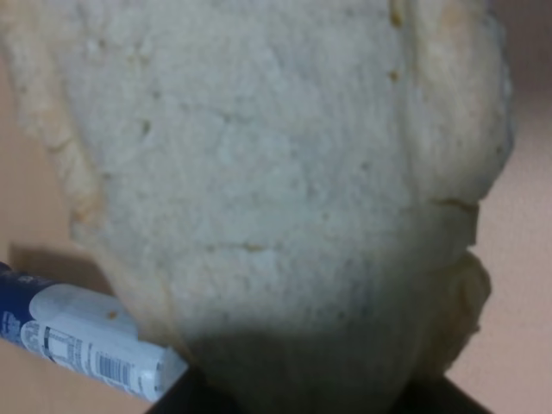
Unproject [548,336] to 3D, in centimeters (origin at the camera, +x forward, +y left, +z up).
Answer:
(26.7, -13.8, -6.7)

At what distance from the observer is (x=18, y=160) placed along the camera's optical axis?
0.429 m

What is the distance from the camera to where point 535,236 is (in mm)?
264

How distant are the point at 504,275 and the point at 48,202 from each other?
1.083 ft

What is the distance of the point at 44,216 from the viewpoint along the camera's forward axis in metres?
0.418

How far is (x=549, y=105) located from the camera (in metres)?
0.254

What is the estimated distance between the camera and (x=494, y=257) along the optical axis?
0.278 metres

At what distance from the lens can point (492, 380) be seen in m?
0.284

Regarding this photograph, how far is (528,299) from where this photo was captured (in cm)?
27.0

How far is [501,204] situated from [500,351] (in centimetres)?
7.8

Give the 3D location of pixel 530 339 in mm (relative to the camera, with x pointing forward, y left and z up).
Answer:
(272, -131, -69)

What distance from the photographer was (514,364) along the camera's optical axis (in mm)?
277
